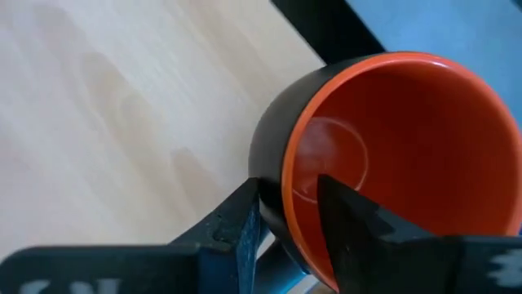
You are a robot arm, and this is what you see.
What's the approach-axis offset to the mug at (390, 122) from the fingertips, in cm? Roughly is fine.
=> Around 4 centimetres
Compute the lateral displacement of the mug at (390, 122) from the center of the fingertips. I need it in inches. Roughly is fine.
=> Right 2 inches
